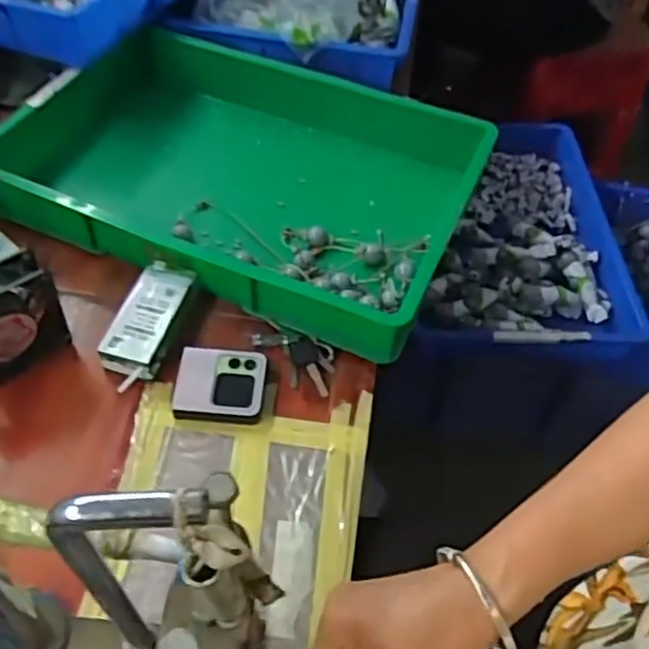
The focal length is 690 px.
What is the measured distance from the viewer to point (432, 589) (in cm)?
34.2

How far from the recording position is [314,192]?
94.1cm

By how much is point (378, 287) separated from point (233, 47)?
19.25 inches

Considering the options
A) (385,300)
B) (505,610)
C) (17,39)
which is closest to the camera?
(505,610)

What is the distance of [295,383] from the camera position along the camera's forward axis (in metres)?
0.724

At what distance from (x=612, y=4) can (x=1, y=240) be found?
160.9 centimetres

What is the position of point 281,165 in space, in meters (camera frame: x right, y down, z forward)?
(-0.060, -0.219, 0.950)

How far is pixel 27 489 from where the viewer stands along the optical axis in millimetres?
660

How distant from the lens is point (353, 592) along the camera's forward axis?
0.361 m

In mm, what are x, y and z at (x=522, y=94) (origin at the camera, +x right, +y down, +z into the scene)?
(495, -575, 1731)

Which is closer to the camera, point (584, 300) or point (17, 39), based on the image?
point (17, 39)

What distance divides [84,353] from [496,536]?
53.4 cm

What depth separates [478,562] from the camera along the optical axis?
0.349 metres

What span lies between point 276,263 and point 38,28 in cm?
51.0

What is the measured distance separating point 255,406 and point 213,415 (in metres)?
0.043

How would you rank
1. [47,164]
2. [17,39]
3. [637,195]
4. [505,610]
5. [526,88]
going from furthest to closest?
1. [526,88]
2. [637,195]
3. [17,39]
4. [47,164]
5. [505,610]

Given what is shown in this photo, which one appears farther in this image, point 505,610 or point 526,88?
point 526,88

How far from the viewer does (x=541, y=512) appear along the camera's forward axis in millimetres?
359

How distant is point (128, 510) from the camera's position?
197mm

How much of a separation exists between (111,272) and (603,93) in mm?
1508

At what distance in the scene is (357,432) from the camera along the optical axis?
26.67 inches

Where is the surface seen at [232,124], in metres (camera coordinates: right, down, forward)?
(-0.140, -0.305, 1.048)

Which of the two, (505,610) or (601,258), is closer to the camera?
(505,610)
